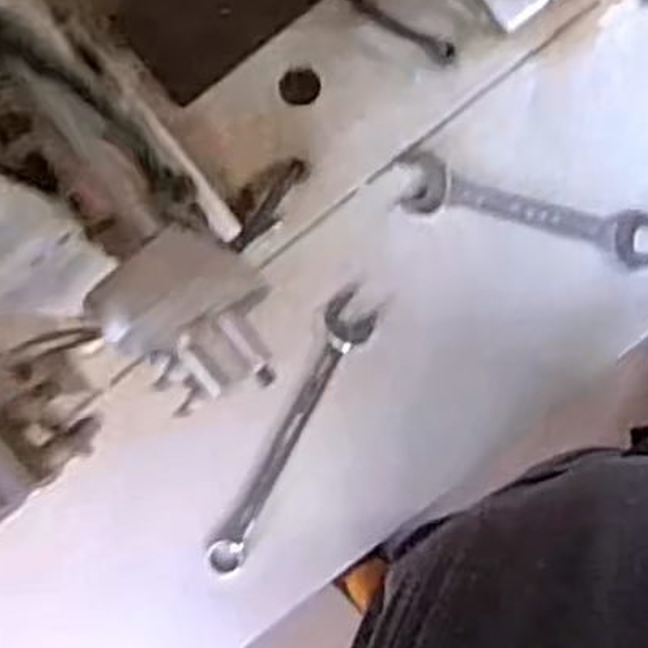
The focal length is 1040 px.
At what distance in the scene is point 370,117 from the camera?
3.064 ft

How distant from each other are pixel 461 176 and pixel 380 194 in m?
0.075

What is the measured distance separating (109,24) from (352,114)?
277 millimetres

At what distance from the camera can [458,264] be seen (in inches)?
36.74

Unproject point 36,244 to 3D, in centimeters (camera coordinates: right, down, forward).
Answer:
(-16.4, -4.5, 62.3)

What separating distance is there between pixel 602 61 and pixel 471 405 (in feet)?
1.081

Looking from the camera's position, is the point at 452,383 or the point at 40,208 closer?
the point at 40,208

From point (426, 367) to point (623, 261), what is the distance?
202mm

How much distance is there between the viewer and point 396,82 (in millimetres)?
928

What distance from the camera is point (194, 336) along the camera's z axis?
0.676 metres

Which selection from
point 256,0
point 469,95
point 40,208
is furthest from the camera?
point 256,0

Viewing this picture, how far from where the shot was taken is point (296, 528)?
946 millimetres

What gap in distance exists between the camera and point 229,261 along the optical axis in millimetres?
700

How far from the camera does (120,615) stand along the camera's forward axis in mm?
964

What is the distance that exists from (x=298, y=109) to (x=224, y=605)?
454 millimetres

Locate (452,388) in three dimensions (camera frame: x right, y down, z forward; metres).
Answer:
(0.117, 0.058, 0.939)

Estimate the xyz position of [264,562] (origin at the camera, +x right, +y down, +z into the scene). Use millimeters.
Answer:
(-54, 217, 943)

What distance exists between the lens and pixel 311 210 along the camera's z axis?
0.945 metres

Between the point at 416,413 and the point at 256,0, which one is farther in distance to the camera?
the point at 256,0

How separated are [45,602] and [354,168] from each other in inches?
18.99

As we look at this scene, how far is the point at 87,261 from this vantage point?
0.678 metres

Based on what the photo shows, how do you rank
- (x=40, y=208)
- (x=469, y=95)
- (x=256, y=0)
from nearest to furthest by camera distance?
1. (x=40, y=208)
2. (x=469, y=95)
3. (x=256, y=0)
